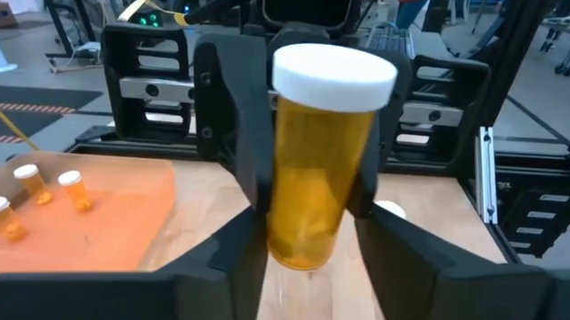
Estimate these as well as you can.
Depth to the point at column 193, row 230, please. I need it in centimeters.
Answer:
41.6 centimeters
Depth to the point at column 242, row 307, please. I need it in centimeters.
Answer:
6.9 centimeters
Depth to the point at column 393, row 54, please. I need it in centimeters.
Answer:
12.5 centimeters
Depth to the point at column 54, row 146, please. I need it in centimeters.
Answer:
213.7 centimeters
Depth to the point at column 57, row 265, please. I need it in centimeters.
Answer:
36.6 centimeters
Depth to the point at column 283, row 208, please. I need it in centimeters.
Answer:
7.6 centimeters
